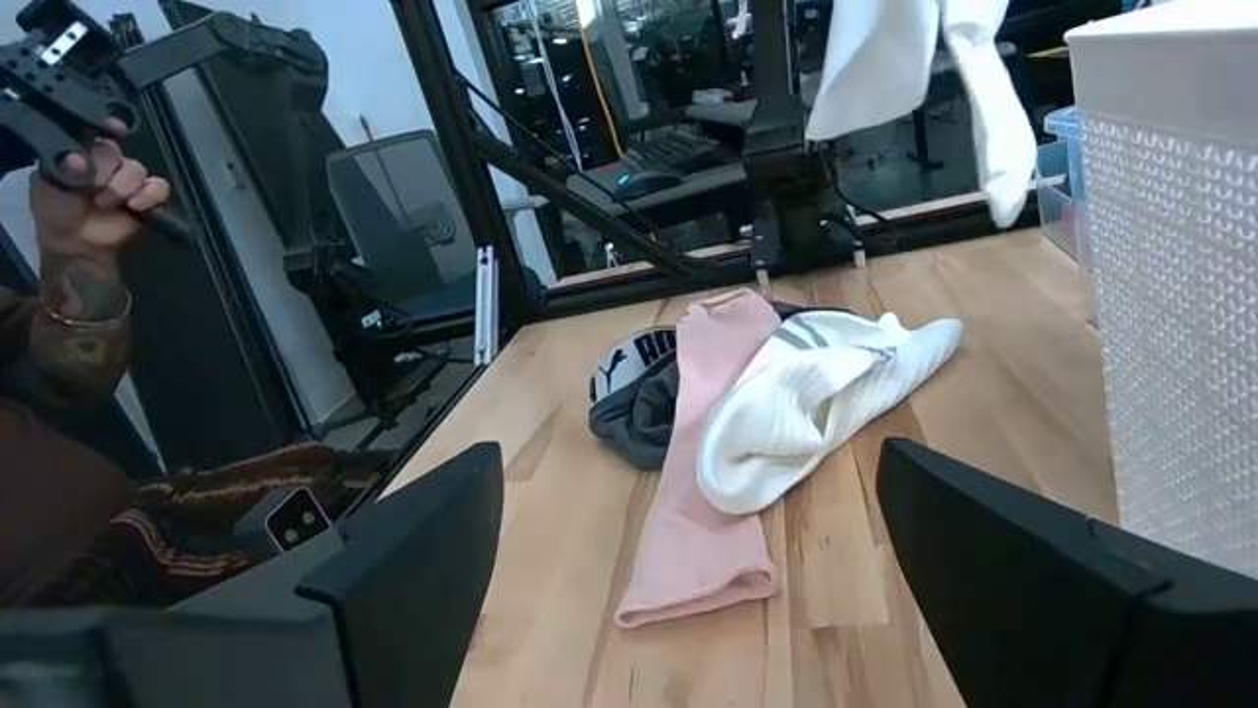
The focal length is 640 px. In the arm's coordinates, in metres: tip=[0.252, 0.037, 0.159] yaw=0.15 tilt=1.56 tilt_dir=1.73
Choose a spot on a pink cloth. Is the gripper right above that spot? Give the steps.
Pink cloth: pixel (704, 569)
Where the gripper would land: below the image
Offset right in the image ≈ -0.021 m
Offset up in the image ≈ 0.174 m
Image right, in the arm's axes = (cos(yaw), sin(yaw)) = (cos(0.15), sin(0.15)) = (0.989, 0.149)
Image up, in the arm's axes = (-sin(yaw), cos(yaw)) = (-0.149, 0.989)
Move = offset right × image right + offset up × image up = -0.021 × (0.989, 0.149) + 0.174 × (-0.149, 0.989) = (-0.047, 0.169) m
New position = tip + move = (0.252, 0.037) + (-0.047, 0.169) = (0.205, 0.206) m
Distance to move = √((-0.047)² + 0.169²) = 0.175 m
Lined up (within 0.02 m)? 0.175 ≥ 0.02, so no
